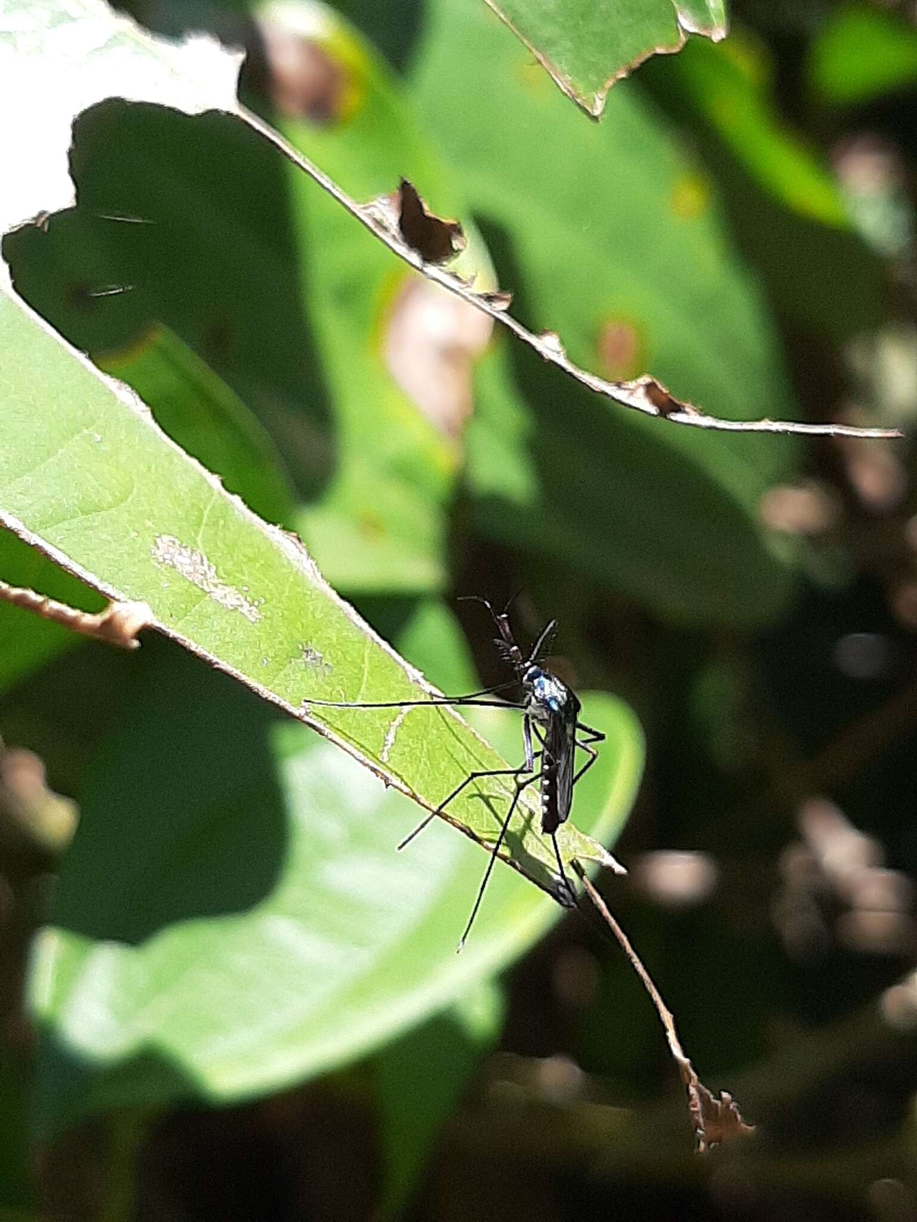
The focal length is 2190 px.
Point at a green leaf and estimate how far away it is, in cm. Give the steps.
Pixel: (267, 897)
Opposite edges: (32, 995), (639, 746)
Size in the image = √((639 − 32)² + (995 − 746)²) = 656 px
Actual size ≈ 2.4 cm
Depth = focal length × actual size ÷ size in the image = 2190 × 2.4 ÷ 656 = 8.0 cm
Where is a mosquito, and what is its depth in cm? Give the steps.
Pixel: (537, 730)
Opposite edges: (507, 605), (566, 906)
Size in the image = √((566 − 507)² + (906 − 605)²) = 307 px
Actual size ≈ 1.1 cm
Depth = focal length × actual size ÷ size in the image = 2190 × 1.1 ÷ 307 = 7.8 cm
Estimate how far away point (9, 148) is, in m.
0.064
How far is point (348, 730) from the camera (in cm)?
6.0
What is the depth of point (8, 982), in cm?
10.0
